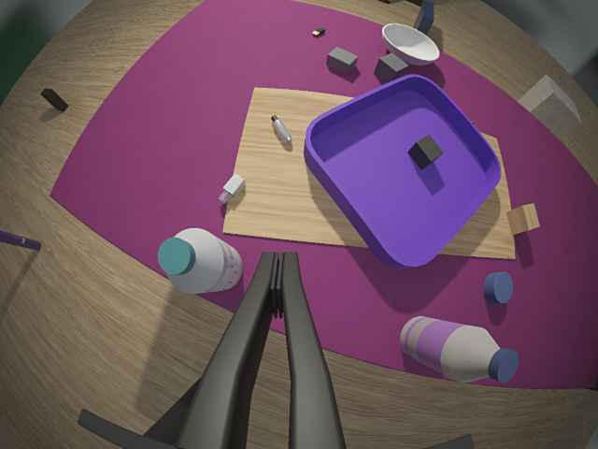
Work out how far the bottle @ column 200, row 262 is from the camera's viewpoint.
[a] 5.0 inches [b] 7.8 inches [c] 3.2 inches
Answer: b
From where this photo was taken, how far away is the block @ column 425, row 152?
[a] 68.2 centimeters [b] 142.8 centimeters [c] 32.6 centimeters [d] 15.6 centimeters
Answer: c
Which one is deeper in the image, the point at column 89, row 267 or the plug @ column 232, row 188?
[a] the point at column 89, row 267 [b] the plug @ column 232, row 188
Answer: a
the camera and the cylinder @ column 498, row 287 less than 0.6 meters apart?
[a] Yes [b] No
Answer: a
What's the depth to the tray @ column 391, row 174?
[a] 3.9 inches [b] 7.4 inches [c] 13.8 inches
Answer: c
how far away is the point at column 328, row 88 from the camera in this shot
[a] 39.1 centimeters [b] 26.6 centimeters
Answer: a
